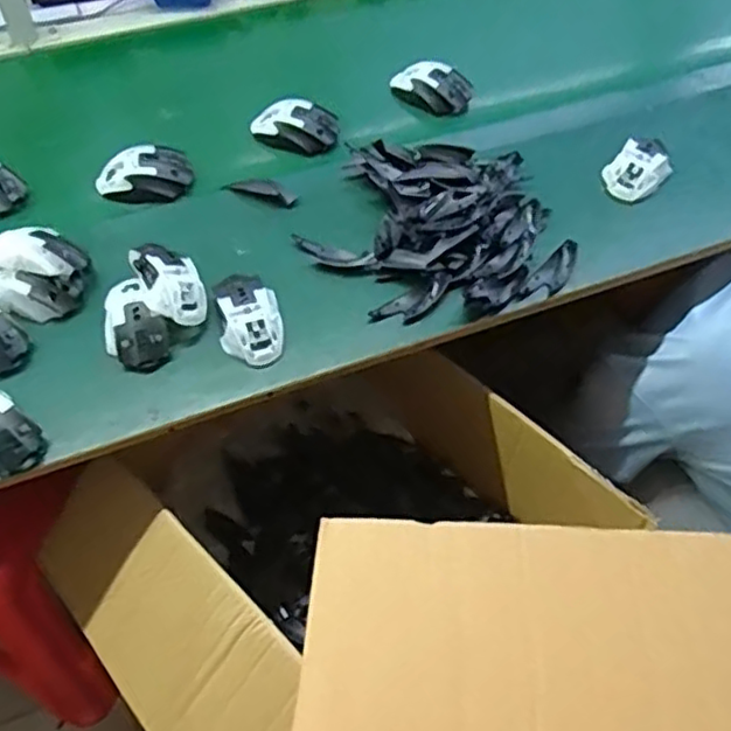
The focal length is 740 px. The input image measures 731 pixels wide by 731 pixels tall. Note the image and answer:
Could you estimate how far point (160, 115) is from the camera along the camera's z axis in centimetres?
104.3

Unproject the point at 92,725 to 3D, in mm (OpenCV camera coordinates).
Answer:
(-457, 604, 1225)

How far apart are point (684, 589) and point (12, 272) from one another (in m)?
0.716

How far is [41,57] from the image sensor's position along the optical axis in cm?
111.1

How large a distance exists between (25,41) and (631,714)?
120.7cm

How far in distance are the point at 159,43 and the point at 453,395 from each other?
2.298 feet

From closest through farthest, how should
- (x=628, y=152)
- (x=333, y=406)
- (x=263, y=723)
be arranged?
(x=263, y=723) → (x=628, y=152) → (x=333, y=406)

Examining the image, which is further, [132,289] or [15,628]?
[15,628]

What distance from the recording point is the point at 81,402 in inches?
29.79

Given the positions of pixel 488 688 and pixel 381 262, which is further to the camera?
pixel 381 262

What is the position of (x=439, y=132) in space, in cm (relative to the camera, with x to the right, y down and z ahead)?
(10.1, -31.9, 102.1)

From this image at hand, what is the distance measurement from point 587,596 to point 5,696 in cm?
113.1

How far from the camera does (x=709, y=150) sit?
1.047 m

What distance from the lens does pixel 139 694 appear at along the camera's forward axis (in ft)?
2.512

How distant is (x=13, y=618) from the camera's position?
1.084m

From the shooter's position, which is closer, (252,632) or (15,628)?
(252,632)

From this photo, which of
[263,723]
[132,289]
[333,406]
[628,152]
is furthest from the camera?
[333,406]

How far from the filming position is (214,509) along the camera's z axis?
0.996 meters

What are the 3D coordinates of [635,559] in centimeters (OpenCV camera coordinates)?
(19.1, 13.8, 52.6)

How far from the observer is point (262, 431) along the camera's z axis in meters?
1.033

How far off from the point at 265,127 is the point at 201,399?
0.432 meters

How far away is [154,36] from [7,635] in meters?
0.949

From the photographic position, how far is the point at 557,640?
0.494 metres
